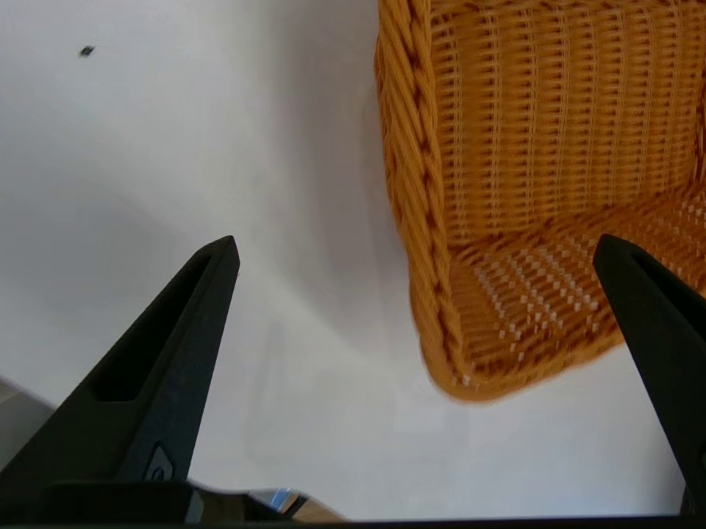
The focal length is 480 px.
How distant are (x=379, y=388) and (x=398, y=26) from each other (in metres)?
0.201

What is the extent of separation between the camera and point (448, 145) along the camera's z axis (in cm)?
24.7

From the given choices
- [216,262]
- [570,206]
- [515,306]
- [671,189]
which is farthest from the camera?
[671,189]

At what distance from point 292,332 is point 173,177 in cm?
9.5

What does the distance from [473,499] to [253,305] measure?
229 millimetres

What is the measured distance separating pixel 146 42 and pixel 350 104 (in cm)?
8.9

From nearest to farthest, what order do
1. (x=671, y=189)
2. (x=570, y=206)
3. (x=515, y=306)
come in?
(x=515, y=306)
(x=570, y=206)
(x=671, y=189)

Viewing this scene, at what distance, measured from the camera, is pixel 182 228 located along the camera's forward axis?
0.219 m

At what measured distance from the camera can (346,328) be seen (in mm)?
263

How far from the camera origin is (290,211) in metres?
0.234

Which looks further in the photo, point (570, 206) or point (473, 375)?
point (570, 206)

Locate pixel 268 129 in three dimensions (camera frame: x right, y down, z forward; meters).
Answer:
(-0.038, -0.061, 0.220)

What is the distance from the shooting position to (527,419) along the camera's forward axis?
0.337 meters

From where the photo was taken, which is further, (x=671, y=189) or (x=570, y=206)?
(x=671, y=189)

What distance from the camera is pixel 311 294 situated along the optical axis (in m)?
0.250

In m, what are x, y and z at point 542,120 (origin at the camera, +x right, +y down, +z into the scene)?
(0.108, -0.082, 0.263)

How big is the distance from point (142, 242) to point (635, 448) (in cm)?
42.9

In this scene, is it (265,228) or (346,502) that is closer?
(265,228)

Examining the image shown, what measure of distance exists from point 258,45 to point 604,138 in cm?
20.8

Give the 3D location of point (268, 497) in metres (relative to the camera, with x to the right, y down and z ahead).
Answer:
(-0.049, 0.136, 0.278)

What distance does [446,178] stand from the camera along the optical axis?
253 millimetres

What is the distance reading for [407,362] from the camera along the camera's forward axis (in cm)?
28.4

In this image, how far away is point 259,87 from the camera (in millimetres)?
214
